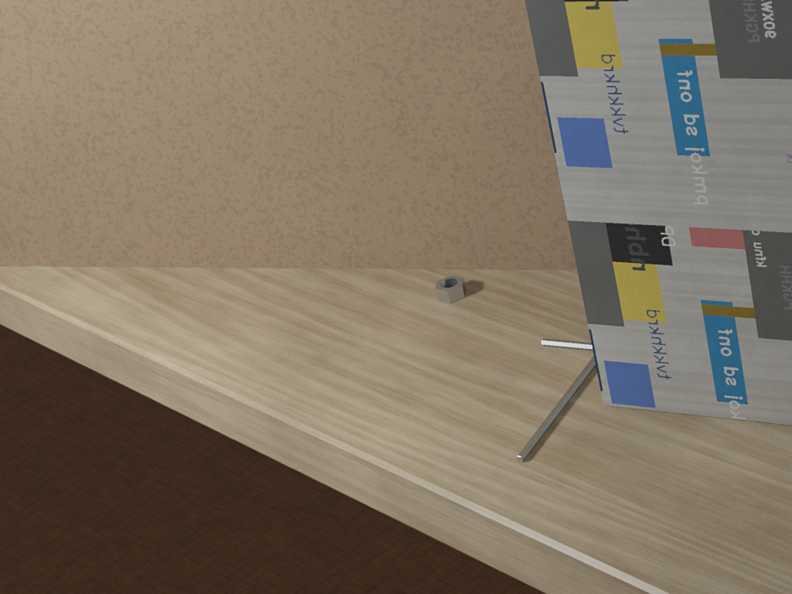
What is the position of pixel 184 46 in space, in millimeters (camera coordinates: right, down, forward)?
(-100, -118, 926)

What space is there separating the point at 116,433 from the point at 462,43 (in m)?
1.848

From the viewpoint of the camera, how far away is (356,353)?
88.4 centimetres

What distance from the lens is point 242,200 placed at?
96.2cm

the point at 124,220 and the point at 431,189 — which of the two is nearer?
the point at 431,189

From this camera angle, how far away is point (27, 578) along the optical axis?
238.5cm

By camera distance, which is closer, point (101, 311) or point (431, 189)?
point (431, 189)

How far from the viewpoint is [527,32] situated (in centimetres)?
85.2

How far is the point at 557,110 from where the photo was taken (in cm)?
73.6

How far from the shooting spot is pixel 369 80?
896mm

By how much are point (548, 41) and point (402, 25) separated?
0.164 metres

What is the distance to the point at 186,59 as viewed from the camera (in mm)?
930

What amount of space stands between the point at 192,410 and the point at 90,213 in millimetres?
144

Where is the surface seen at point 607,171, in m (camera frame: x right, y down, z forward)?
(0.080, -0.048, 0.740)

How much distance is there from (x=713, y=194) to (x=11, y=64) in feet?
1.327

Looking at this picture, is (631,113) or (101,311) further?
(101,311)

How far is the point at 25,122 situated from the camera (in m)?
0.989
